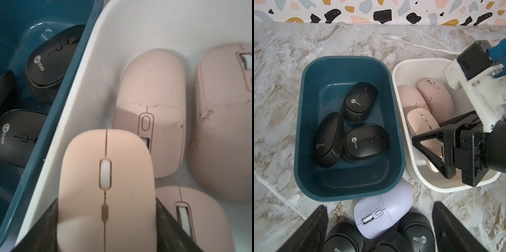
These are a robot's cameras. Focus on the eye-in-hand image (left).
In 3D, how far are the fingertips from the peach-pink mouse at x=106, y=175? 3.1 centimeters
